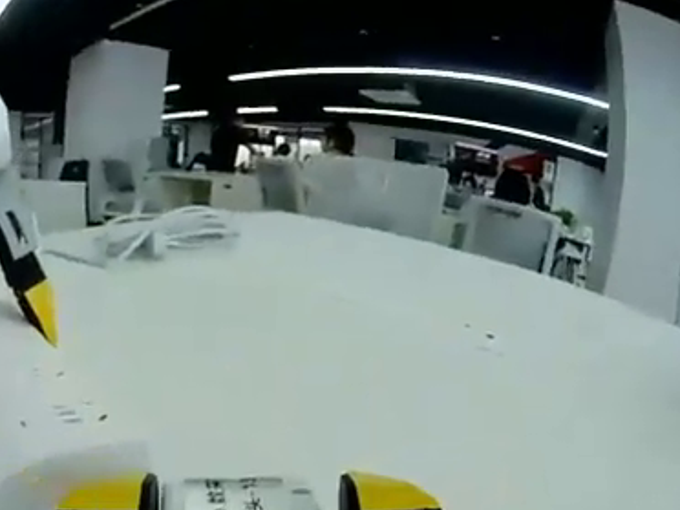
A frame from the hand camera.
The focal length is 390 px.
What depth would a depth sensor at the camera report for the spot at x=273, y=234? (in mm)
743
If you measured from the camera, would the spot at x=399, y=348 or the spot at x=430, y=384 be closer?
spot at x=430, y=384
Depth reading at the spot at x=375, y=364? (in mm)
273
